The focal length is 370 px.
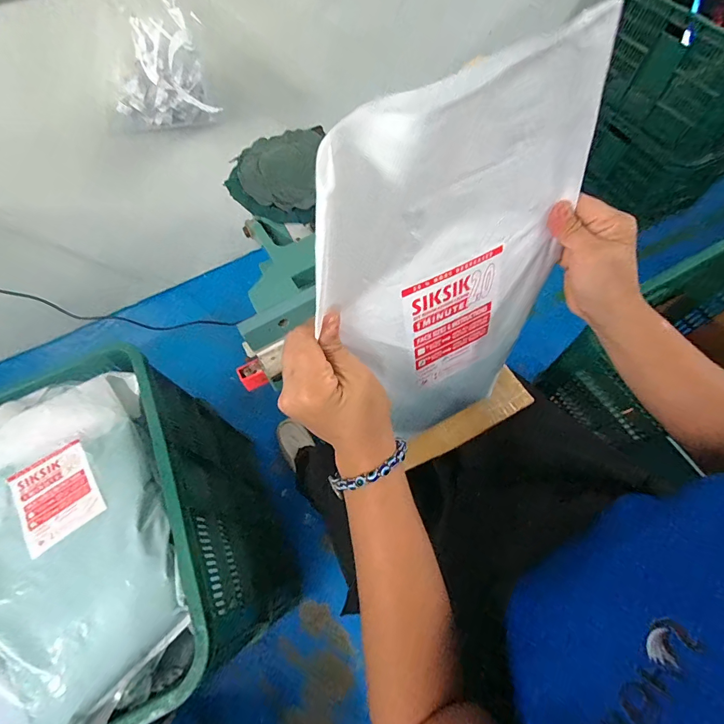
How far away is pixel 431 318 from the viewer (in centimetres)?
30.8

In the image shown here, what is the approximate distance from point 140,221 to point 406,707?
4.111ft

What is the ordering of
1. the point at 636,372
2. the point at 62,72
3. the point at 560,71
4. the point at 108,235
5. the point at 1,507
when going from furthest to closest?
the point at 108,235 → the point at 62,72 → the point at 1,507 → the point at 636,372 → the point at 560,71

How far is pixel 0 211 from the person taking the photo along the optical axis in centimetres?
86.8

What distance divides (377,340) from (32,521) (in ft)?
1.763

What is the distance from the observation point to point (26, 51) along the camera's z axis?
70.1cm

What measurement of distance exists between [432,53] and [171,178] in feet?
2.729

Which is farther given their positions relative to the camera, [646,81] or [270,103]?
[646,81]

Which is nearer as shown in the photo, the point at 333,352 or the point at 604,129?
the point at 333,352

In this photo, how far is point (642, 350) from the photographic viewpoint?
318mm

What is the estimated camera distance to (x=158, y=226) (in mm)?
1121

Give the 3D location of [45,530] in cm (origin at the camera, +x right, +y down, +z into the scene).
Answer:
(-40.9, 21.7, 49.0)

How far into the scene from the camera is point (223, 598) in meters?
0.567

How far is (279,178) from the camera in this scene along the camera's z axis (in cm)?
50.3

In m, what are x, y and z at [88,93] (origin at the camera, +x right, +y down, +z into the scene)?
(-0.595, -0.586, 0.781)

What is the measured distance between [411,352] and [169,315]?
3.718 feet

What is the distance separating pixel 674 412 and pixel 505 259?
20.1 centimetres

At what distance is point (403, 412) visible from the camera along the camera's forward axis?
382mm

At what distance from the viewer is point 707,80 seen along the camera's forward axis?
40.38 inches

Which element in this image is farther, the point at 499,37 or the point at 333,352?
the point at 499,37

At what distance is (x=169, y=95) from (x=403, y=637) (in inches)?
37.25

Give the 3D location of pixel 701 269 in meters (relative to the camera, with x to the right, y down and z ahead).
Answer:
(0.619, -0.171, 0.683)

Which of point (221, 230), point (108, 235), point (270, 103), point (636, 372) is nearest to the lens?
point (636, 372)
